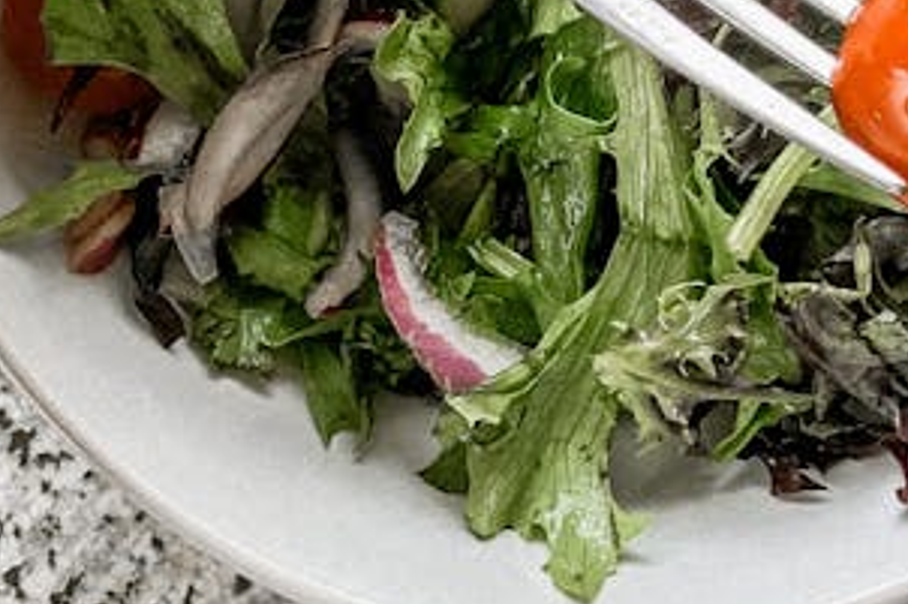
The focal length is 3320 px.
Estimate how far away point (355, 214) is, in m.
0.376
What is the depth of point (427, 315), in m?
0.368
